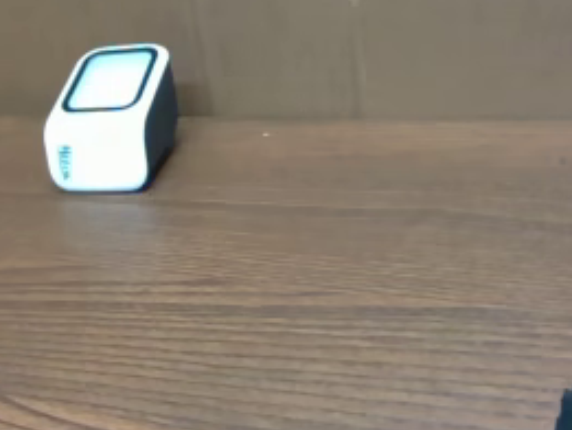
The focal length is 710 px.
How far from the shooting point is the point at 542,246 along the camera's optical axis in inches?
17.79

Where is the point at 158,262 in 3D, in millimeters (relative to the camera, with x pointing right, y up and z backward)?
(-87, -32, -484)

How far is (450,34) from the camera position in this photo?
0.595 metres

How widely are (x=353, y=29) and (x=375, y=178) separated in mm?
149

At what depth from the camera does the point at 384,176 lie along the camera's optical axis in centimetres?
55.3

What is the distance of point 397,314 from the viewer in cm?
41.1

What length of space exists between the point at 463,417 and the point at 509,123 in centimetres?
33.2

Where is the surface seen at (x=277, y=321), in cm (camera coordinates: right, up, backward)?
(-0.6, -6.0, -41.6)

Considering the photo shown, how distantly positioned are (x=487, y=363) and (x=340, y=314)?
0.083 m

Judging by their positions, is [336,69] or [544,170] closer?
[544,170]

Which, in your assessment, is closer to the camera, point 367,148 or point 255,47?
point 367,148

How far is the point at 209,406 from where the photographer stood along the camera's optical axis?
0.363 meters

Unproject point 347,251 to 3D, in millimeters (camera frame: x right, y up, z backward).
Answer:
(38, -22, -471)

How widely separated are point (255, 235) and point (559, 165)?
0.229m

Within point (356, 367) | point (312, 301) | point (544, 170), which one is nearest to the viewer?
point (356, 367)

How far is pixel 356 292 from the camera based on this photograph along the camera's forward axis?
0.433m

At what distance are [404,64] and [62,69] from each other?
1.208ft

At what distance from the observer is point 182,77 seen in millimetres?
698

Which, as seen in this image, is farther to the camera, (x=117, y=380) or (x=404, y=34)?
(x=404, y=34)

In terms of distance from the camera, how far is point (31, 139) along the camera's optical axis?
0.710 meters

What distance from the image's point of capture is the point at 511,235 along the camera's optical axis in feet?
1.532

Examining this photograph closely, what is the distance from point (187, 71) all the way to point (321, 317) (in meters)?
0.361

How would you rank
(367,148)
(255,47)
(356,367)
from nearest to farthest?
(356,367) < (367,148) < (255,47)
